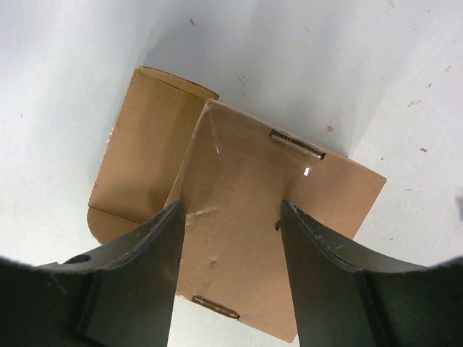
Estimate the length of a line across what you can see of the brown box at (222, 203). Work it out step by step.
Real span ≈ 10.8 cm
Opposite edges: (178, 294), (262, 123)
Span in pixels = sqrt((262 - 178)^2 + (294 - 123)^2) = 191 px
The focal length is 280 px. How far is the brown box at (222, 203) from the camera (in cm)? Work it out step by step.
Depth = focal length * real span / span in pixels = 280 * 10.8 / 191 = 15.8 cm
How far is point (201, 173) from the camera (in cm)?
14.9
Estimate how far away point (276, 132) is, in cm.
14.2
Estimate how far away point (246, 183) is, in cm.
14.8
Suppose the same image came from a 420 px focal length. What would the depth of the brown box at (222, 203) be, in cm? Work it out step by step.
Depth = focal length * real span / span in pixels = 420 * 10.8 / 191 = 23.7 cm
